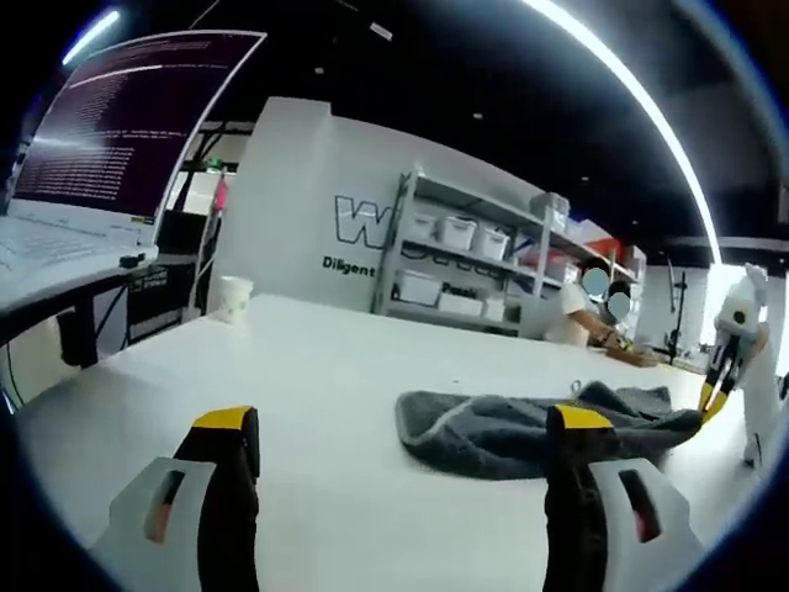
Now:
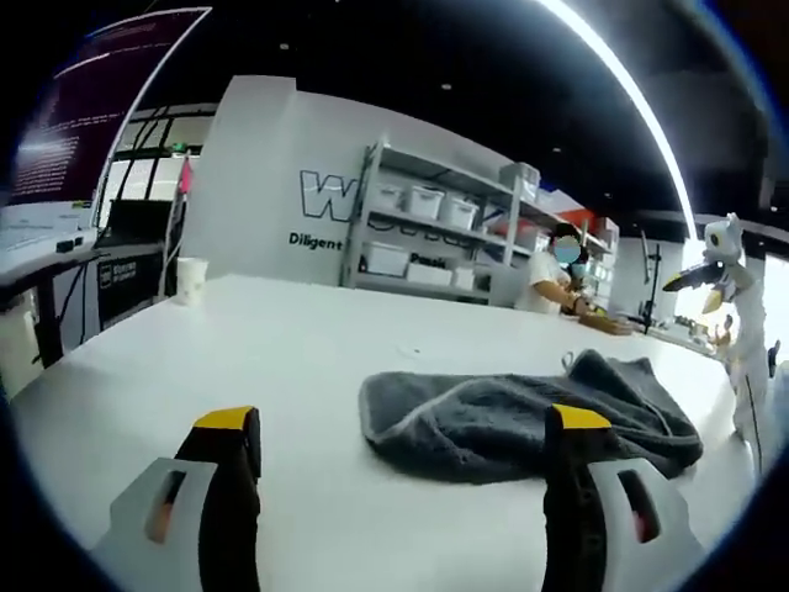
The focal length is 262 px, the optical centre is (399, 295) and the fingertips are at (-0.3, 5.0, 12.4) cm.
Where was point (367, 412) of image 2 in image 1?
[403, 422]
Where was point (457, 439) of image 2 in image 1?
[477, 442]
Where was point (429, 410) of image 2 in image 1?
[452, 417]
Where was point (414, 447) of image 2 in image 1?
[444, 448]
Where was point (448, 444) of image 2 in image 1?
[470, 446]
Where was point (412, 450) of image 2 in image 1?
[442, 451]
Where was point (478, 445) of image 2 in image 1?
[494, 447]
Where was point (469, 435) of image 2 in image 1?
[486, 439]
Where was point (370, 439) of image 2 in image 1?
[406, 443]
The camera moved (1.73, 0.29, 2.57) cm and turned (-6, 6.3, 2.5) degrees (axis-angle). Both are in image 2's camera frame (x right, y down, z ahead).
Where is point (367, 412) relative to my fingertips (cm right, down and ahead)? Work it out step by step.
In image 1: (403, 422)
Lens distortion: too large to triangulate
Depth ≈ 21.1 cm
Right of the camera ≈ -2.8 cm
Down from the camera ≈ 10.2 cm
Offset = (right, down, depth) - fingertips = (-2.8, 10.2, 21.1) - (-0.3, 5.0, 12.4) = (-2.5, 5.2, 8.7) cm
Would closing now pinch that exact spot? no
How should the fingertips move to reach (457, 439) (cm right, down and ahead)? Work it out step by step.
In image 1: (477, 442)
Lens distortion: too large to triangulate
Depth ≈ 16.6 cm
Right of the camera ≈ 4.2 cm
Down from the camera ≈ 10.4 cm
Offset = (right, down, depth) - fingertips = (4.2, 10.4, 16.6) - (-0.3, 5.0, 12.4) = (4.5, 5.4, 4.2) cm
Would closing now pinch that exact spot? no
